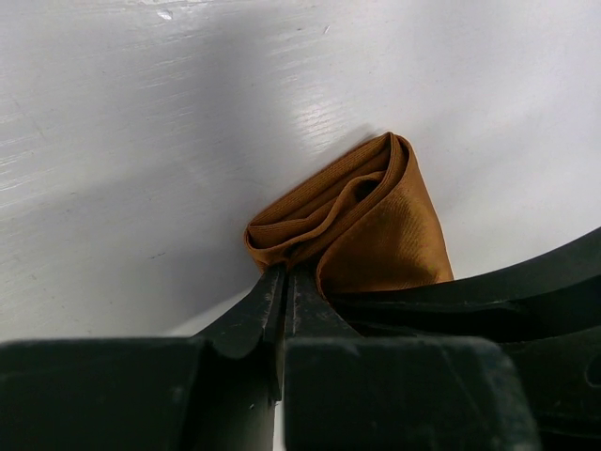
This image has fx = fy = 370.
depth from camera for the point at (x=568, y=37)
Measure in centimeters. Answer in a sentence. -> Its depth is about 19.2 centimetres.
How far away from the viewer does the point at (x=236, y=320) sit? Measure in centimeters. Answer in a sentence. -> I'd estimate 8.8 centimetres.
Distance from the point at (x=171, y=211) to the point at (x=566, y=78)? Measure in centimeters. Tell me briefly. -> Roughly 22.7 centimetres.
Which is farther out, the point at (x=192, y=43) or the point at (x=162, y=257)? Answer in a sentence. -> The point at (x=162, y=257), it's more distant.
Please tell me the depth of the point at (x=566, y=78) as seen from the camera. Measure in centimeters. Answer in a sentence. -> The point at (x=566, y=78) sits about 20.7 centimetres away.
